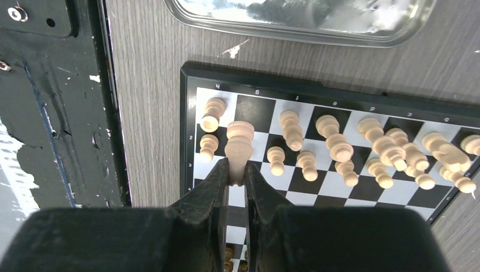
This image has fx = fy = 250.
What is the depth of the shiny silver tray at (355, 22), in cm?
18.1
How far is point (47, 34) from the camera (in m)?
0.185
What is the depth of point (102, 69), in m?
0.208
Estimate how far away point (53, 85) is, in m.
0.215
